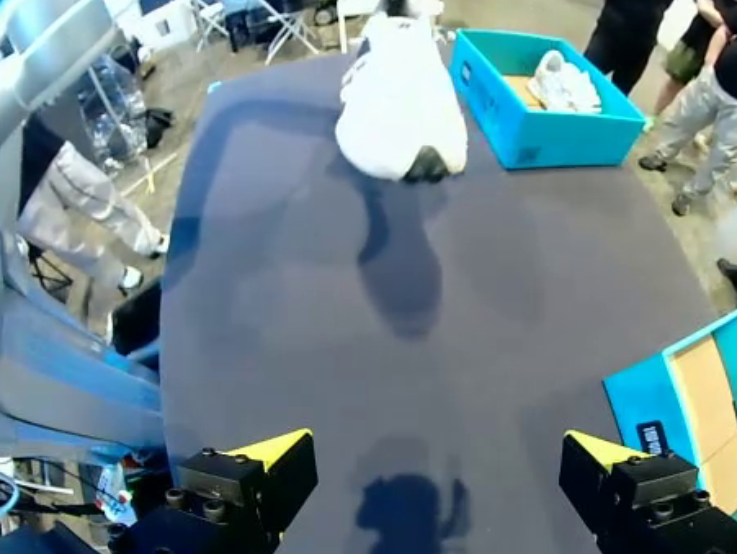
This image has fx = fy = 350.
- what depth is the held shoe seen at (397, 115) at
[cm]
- It's roughly 23.1 cm from the lens.
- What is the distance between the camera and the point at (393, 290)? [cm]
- Maybe 48.6 cm.
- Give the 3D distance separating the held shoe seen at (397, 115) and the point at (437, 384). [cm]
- roughly 32.4 cm
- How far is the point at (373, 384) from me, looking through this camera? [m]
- About 0.426 m from the camera.
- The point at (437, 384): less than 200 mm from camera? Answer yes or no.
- No.
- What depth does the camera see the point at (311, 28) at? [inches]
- Around 104.7 in.
